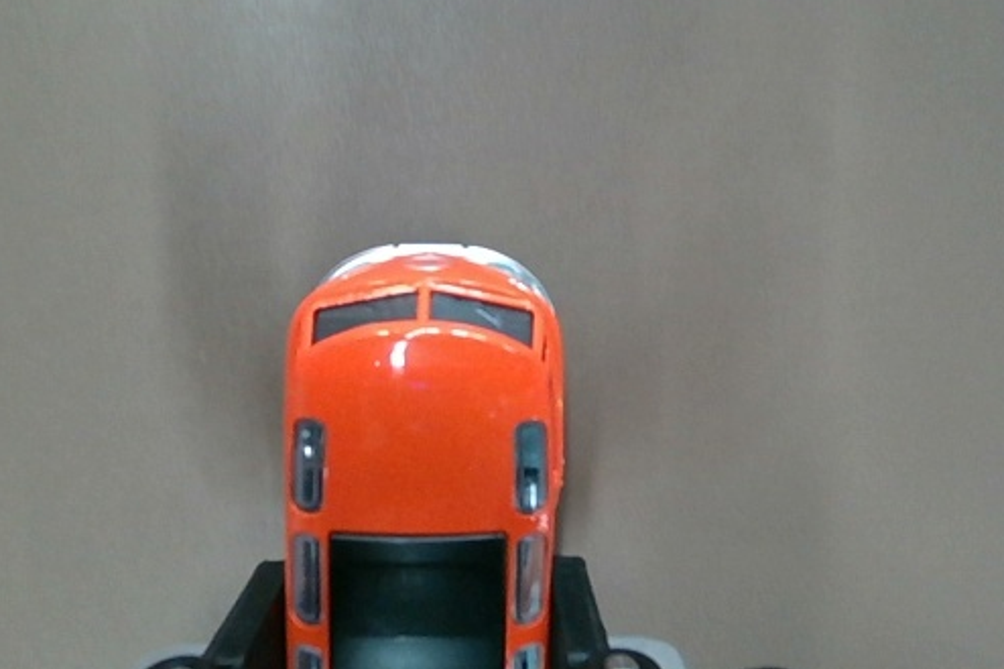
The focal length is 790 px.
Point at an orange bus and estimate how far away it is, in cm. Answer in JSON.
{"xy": [421, 358], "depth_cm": 11.3}
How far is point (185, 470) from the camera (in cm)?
16.9
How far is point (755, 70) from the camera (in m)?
0.167
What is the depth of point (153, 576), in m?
0.170
